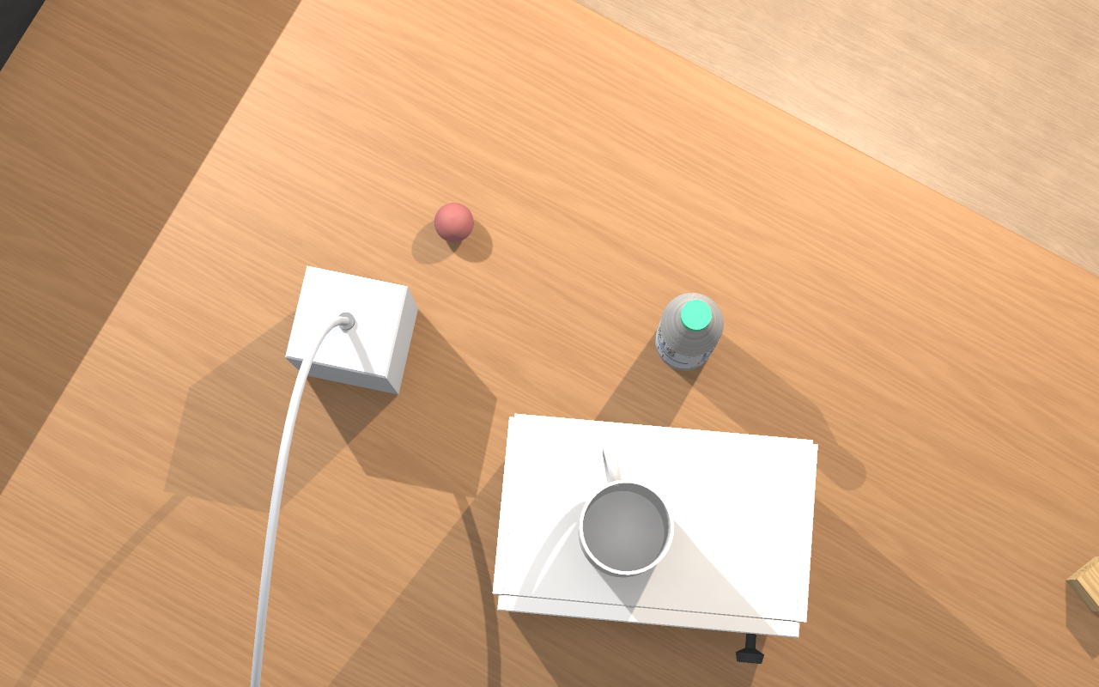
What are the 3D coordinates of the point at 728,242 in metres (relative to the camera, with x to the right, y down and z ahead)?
(0.195, -0.110, 1.802)

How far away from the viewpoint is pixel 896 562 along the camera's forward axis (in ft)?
5.722

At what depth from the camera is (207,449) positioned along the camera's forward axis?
5.806 ft

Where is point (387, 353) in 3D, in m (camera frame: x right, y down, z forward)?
(-0.162, 0.010, 1.659)

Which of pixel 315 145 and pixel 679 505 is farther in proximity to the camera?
pixel 315 145

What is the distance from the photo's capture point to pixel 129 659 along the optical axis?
1734 mm

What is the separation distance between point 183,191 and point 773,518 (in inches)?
29.74

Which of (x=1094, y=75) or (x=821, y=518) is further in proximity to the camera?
(x=1094, y=75)

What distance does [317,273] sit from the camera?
167.3 cm

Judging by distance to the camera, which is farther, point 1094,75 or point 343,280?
point 1094,75

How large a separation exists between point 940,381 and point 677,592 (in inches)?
17.87

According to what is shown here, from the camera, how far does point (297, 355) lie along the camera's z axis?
5.445ft

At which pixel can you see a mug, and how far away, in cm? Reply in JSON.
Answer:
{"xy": [624, 524], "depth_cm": 150.0}

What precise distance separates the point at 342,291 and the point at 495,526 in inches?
11.89

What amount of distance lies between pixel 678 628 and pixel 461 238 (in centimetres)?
47.4

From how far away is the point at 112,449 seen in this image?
1.771 metres

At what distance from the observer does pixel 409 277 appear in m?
1.799

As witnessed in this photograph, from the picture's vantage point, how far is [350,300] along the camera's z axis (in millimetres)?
1668
